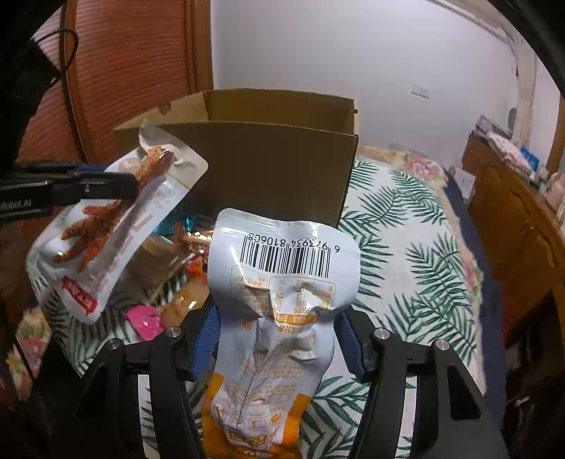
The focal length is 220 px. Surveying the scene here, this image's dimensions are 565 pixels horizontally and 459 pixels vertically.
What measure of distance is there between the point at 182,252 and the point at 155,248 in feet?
0.101

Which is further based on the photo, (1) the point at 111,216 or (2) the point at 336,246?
(1) the point at 111,216

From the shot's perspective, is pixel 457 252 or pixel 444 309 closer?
pixel 444 309

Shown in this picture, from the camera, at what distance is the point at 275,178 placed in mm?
199

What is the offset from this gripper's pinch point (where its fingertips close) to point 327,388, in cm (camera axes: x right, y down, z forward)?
(3.8, 8.1, 0.3)

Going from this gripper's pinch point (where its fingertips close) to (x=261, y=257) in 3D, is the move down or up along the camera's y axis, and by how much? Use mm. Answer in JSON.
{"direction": "up", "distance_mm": 26}

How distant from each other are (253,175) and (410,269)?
20.0cm

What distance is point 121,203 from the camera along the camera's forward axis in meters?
0.132

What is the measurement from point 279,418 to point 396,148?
2.220 meters

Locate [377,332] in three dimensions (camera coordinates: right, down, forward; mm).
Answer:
(41, 39, 75)

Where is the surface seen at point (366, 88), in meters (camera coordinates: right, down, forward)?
(0.775, -1.273, 1.456)

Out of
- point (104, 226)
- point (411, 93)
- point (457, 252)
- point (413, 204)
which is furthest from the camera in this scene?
point (411, 93)

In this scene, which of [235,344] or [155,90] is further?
[155,90]

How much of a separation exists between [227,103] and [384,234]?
38.1cm

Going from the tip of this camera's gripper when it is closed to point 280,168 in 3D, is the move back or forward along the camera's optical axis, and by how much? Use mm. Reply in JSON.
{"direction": "forward", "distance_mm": 61}

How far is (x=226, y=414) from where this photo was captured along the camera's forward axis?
70mm

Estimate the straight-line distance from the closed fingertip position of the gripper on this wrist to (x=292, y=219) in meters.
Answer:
0.115

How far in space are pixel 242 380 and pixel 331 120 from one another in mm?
396

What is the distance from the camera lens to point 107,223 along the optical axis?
0.419 ft

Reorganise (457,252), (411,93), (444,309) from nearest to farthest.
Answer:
(444,309) < (457,252) < (411,93)

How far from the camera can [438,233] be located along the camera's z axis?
253mm

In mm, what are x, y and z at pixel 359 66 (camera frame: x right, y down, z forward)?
(703, -1426, 1333)

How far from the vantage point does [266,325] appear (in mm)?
87

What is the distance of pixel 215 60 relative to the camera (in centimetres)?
161.7

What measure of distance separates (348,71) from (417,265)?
1916mm

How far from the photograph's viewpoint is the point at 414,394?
11.7 centimetres

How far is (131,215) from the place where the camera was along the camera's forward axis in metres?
0.139
